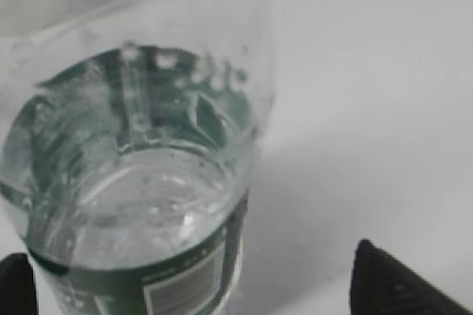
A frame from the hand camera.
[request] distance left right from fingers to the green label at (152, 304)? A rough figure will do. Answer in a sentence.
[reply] I'd say 1 cm left.
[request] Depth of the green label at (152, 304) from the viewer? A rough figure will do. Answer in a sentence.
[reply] It's 13 cm away.
